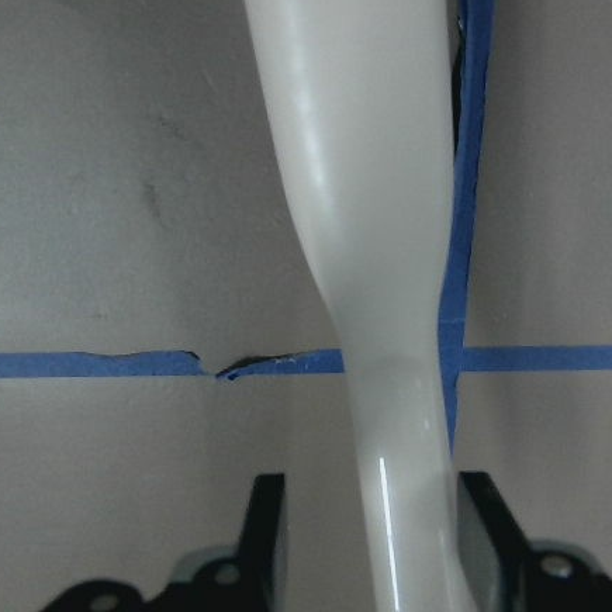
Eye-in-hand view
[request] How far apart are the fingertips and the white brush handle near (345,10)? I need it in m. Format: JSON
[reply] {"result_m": 0.115}
